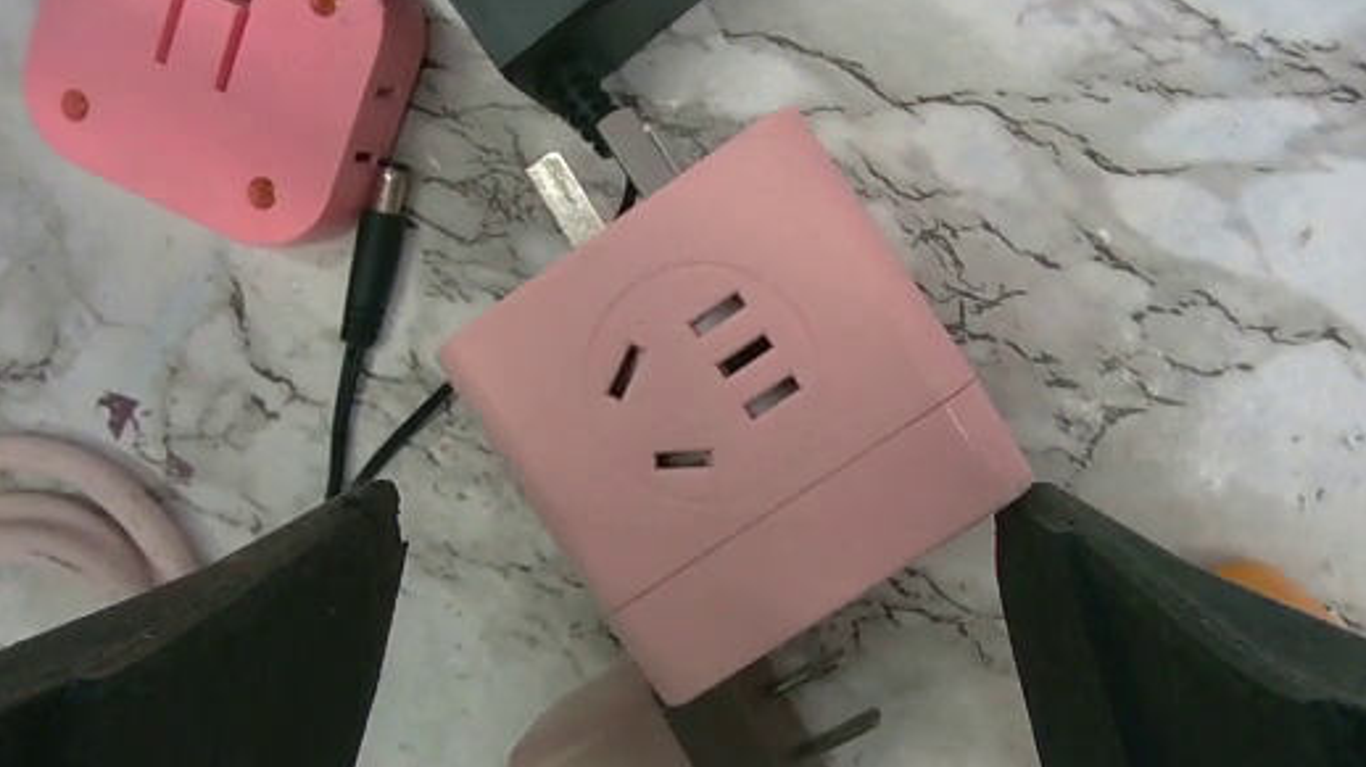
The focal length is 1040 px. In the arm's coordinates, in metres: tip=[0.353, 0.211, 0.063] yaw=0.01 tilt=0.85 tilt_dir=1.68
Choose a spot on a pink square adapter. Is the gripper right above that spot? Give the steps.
Pink square adapter: at (726, 399)
Spot straight below the gripper: (703, 509)
Error right in the picture ≈ 0.006 m
Error up in the picture ≈ 0.017 m
Picture right, in the arm's axes = (cos(yaw), sin(yaw)) = (cos(0.01), sin(0.01)) = (1.000, 0.010)
Picture up, in the arm's axes = (-sin(yaw), cos(yaw)) = (-0.010, 1.000)
Move = error right * picture right + error up * picture up = 0.006 * (1.000, 0.010) + 0.017 * (-0.010, 1.000) = (0.006, 0.017) m
New position = tip + move = (0.353, 0.211) + (0.006, 0.017) = (0.359, 0.228) m
Distance to move = sqrt(0.006^2 + 0.017^2) = 0.018 m
Lined up (within 0.02 m)? 0.018 < 0.02, so yes
